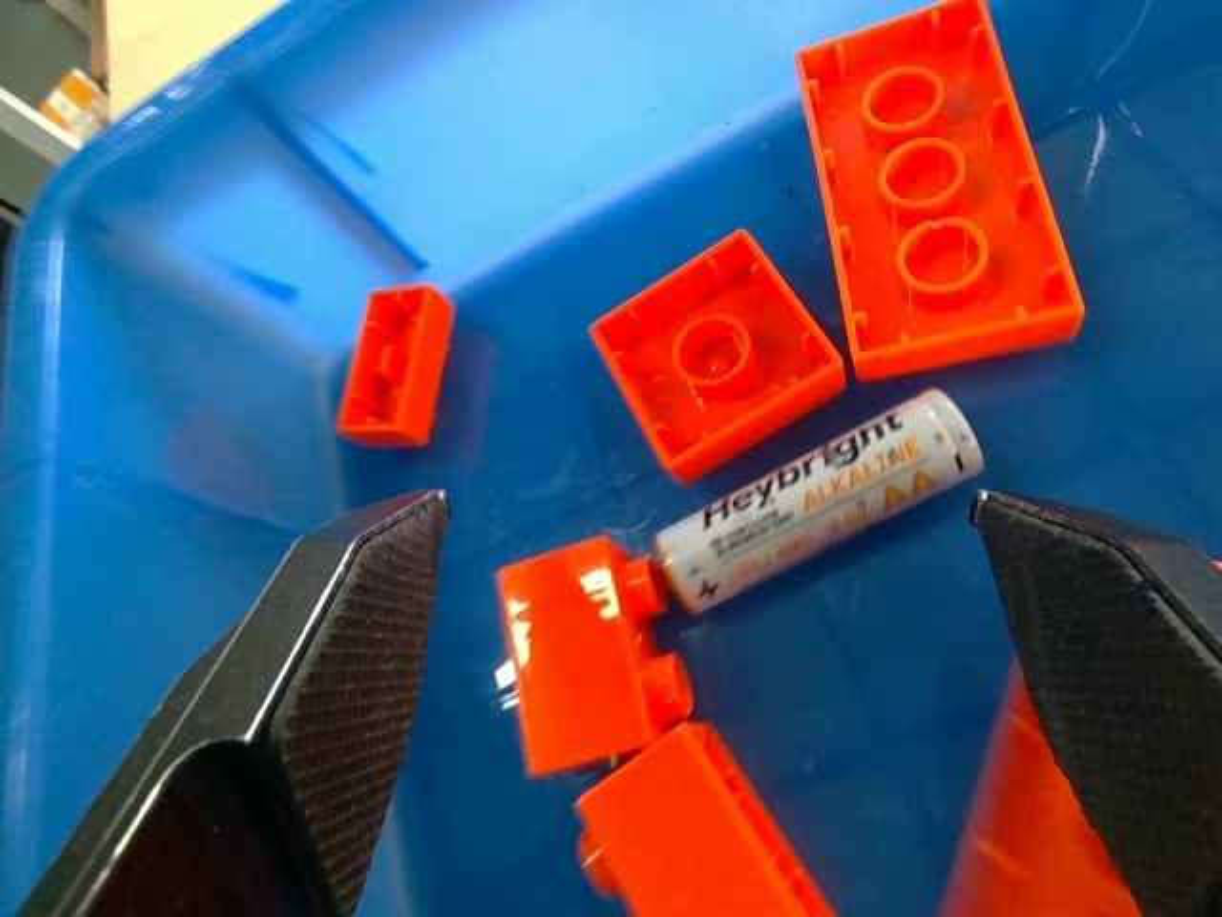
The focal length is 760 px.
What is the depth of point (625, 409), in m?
0.160
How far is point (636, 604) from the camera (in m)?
0.129
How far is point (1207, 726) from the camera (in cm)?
6.1
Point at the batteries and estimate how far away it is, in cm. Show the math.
Location: (821, 501)
Opposite edges: (669, 574), (968, 425)
Span in the image = √((968 − 669)² + (574 − 425)²) = 334 px
Physical span ≈ 5.4 cm
Distance = focal length × physical span ÷ span in the image = 760 × 5.4 ÷ 334 = 12.3 cm
